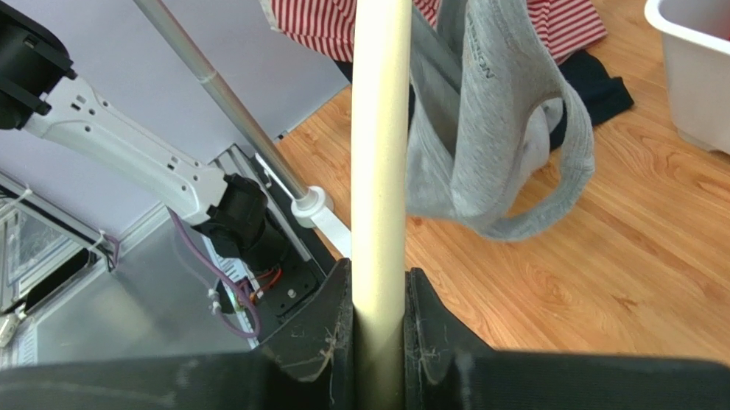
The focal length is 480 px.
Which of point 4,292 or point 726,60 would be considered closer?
point 726,60

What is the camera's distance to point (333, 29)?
64.0cm

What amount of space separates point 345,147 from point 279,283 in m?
0.248

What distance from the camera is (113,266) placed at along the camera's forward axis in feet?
2.806

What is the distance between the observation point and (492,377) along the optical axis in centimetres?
3.4

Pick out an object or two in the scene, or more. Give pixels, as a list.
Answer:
- hanger (382, 120)

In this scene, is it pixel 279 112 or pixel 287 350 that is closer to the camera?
pixel 287 350

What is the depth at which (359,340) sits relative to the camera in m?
0.097

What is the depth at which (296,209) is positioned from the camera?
2.267 ft

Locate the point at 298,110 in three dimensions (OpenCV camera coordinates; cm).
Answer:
(-12.6, -18.1, 92.7)

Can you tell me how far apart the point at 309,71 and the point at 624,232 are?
61.5cm

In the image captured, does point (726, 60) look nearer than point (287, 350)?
No

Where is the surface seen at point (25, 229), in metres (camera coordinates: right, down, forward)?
(-0.753, 0.055, 1.079)

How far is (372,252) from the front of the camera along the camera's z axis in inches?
3.89

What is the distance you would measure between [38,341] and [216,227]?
508 millimetres

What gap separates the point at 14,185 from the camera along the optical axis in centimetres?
75.0

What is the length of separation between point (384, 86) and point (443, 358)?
56 millimetres

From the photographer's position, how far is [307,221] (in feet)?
2.245
